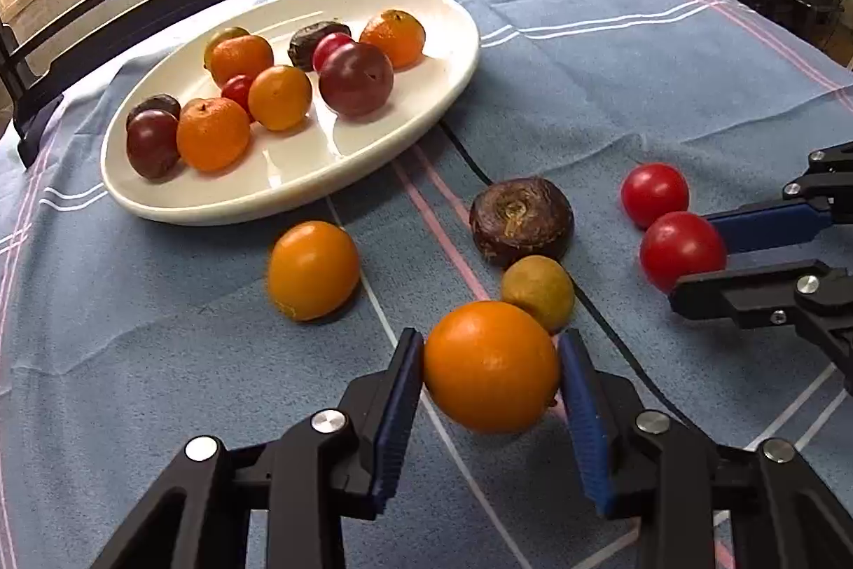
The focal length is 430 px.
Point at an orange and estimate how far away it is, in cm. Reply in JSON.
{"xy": [493, 373], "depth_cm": 10.3}
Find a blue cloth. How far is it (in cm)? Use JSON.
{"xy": [154, 344], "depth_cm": 14.3}
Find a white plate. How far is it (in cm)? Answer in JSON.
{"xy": [283, 170], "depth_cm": 20.3}
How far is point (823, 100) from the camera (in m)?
0.255
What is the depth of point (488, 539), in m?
0.108
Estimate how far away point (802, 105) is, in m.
0.252
